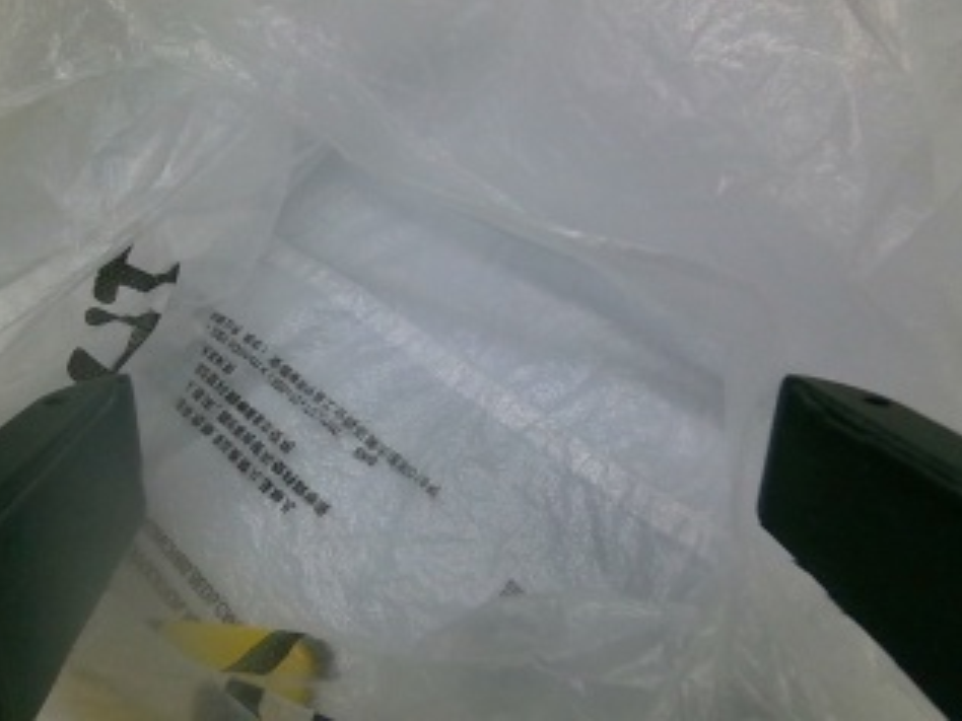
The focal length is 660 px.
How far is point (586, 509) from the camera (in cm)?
14.9
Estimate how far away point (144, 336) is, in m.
0.158
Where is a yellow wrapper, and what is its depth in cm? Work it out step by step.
Position in the image: (242, 646)
Edges: (175, 620), (323, 678)
Size in the image = √((323 - 175)² + (678 - 620)²) = 159 px
Physical size ≈ 3.4 cm
Distance from the camera = focal length × physical size / size in the image = 660 × 3.4 / 159 = 14.1 cm
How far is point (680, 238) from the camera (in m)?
0.177
